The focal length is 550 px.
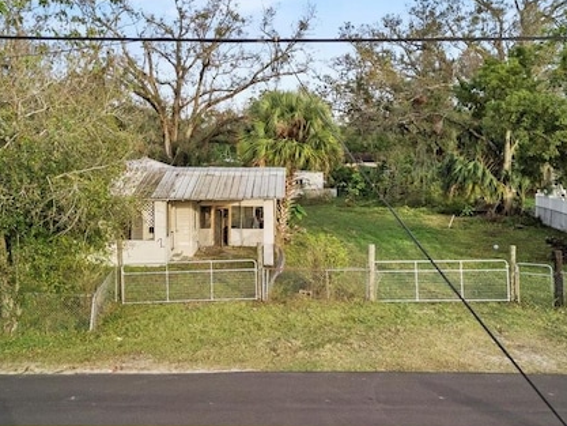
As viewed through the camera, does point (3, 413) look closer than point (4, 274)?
Yes

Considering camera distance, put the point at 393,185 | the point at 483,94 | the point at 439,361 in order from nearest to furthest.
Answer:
the point at 439,361 < the point at 483,94 < the point at 393,185

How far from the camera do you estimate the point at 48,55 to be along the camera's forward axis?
12906 millimetres

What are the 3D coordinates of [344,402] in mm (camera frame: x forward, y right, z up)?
(7889, 872, -2702)

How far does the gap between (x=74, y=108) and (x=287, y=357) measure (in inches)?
270

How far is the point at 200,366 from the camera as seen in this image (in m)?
9.51

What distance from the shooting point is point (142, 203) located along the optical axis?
609 inches

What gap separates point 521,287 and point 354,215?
55.8 ft

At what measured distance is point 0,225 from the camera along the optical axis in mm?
10424

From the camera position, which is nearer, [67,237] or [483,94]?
[67,237]

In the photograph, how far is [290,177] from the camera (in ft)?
69.6

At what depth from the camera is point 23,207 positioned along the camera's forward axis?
10419mm

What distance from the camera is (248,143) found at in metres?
21.8

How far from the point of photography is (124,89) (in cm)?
2033

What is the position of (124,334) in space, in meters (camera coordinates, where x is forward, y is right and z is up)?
(11.17, -3.25, -2.47)

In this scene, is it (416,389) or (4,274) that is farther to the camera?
(4,274)

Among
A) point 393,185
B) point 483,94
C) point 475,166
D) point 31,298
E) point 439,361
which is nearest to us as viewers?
point 439,361

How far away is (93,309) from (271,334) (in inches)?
148

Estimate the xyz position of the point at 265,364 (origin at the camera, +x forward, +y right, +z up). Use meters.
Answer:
(9.57, -0.31, -2.63)

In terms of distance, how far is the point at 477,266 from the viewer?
684 inches

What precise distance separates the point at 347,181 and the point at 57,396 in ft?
113

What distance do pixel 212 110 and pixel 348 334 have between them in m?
22.1

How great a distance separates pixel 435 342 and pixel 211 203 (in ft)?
38.4
